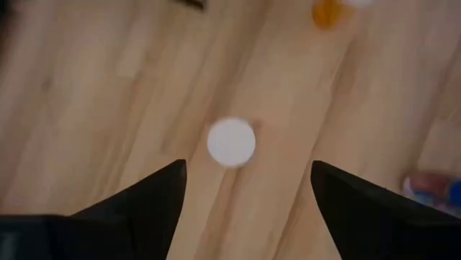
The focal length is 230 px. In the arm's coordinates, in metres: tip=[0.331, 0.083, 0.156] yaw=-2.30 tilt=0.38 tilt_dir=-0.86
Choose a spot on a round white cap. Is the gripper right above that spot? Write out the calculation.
Round white cap: pixel (231, 134)
Spot straight below the gripper: (237, 156)
Gap right in the picture: about -0.006 m
Gap up in the picture: about 0.020 m
Picture right, in the arm's axes = (cos(yaw), sin(yaw)) = (cos(-2.30), sin(-2.30)) = (-0.666, -0.746)
Picture up, in the arm's axes = (-sin(yaw), cos(yaw)) = (0.746, -0.666)
Move = gap right * picture right + gap up * picture up = -0.006 * (-0.666, -0.746) + 0.020 * (0.746, -0.666) = (0.019, -0.009) m
Goal = tip + move = (0.331, 0.083) + (0.019, -0.009) = (0.350, 0.074) m
Distance to move = sqrt(0.019^2 + (-0.009)^2) = 0.021 m
Lined up (within 0.02 m)? 0.021 >= 0.02, so no
